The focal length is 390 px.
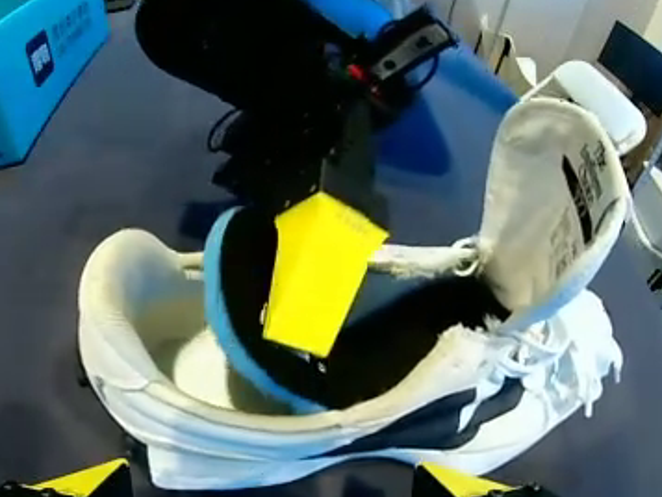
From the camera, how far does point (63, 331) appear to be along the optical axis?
194 mm

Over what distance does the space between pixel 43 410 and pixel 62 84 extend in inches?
15.21

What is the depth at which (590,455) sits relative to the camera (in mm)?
203

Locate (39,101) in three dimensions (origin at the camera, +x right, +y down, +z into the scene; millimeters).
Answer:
(-291, -173, 308)

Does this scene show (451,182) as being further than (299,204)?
Yes

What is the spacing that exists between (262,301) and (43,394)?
163 mm

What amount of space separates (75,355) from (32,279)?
0.246 feet

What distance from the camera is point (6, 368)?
0.554 ft

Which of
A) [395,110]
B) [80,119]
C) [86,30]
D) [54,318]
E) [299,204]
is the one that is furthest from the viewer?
[86,30]

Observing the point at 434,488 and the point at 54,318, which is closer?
the point at 434,488

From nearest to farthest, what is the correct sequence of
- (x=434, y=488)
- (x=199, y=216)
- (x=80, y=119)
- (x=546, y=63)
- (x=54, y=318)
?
(x=434, y=488) < (x=54, y=318) < (x=199, y=216) < (x=80, y=119) < (x=546, y=63)

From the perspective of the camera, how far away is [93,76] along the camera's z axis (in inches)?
15.94

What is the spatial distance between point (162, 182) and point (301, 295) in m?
0.232

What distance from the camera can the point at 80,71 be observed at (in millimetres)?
412

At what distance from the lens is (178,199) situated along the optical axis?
0.278 metres

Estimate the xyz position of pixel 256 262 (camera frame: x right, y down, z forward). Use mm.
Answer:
(-22, 4, 117)

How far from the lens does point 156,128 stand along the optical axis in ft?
1.099

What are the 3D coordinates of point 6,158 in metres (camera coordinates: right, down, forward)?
(-0.299, -0.104, 0.274)

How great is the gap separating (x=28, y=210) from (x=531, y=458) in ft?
1.347

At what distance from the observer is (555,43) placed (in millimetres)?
1874

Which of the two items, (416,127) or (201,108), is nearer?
(201,108)

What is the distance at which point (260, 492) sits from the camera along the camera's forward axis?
0.162 m

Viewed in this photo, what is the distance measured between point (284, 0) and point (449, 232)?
0.225 metres
